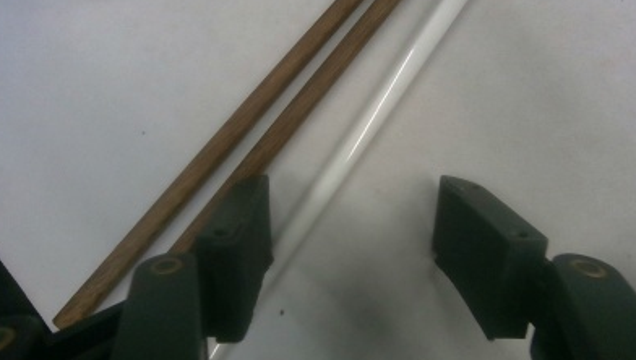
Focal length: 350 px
Question: I need to know: is the spot at (584, 164) over 2 in from the camera? Reply YES or NO.
Answer: YES

Question: What's the camera depth reading for the white chopstick at (359, 140) in inches? No need to be exact. Leave out the unit.
Answer: 4

Question: Estimate the distance between the camera and the spot at (396, 287). Use inches. No need to be exact. Leave out the unit.
Answer: 4

Question: How far does the spot at (223, 102) sit from the white chopstick at (359, 140) in inches? No need to be exact. Leave out the unit.
Answer: 2

Question: Is the camera more than 2.3 in away from the spot at (455, 78)? Reply YES or NO.
Answer: YES

Question: What is the depth value of the spot at (383, 188) in inches? No need to be exact. Leave out the unit.
Answer: 4

Question: What distance is the spot at (223, 102) from the camera at in inches? No need to be exact. Leave out the unit.
Answer: 4

